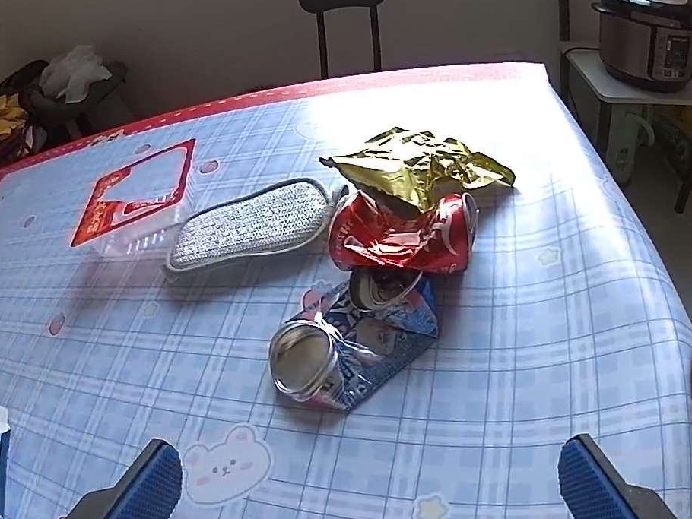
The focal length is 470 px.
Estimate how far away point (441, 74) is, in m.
0.540
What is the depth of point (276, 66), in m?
1.331
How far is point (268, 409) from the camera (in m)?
0.310
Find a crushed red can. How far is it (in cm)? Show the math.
Position in the image: (435, 242)
Edges: (329, 232), (474, 233)
Apparent size = √((474 - 329)² + (233 - 232)²) = 145 px
Physical size ≈ 9.7 cm
Depth = focal length · physical size / apparent size = 470 · 9.7 / 145 = 31.4 cm
